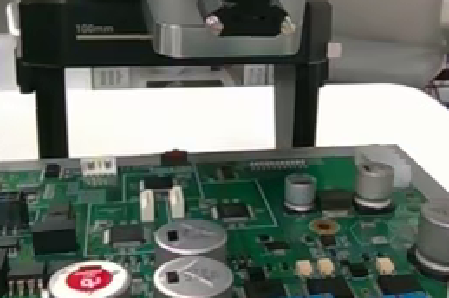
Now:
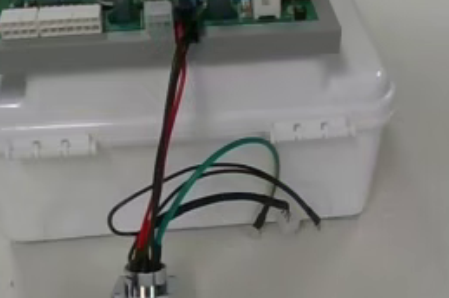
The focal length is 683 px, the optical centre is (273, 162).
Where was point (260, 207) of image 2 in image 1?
out of view
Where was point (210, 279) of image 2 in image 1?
out of view
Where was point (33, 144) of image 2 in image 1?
out of view
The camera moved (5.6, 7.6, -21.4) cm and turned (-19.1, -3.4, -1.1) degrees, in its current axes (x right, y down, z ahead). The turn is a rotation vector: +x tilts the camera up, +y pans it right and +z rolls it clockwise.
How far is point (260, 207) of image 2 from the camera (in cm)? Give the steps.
Same point in image 1: out of view, so can't triangulate
Estimated depth ≈ 43.8 cm
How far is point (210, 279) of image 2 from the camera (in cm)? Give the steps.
Same point in image 1: out of view, so can't triangulate
Estimated depth ≈ 41.6 cm
